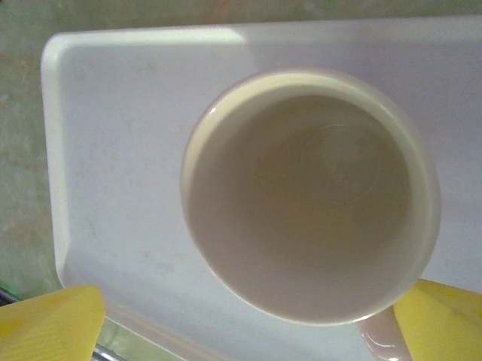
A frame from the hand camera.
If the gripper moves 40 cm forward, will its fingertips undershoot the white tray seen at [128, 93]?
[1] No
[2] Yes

1

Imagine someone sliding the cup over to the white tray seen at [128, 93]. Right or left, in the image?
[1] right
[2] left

2

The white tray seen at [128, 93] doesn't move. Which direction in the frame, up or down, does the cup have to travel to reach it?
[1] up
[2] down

1

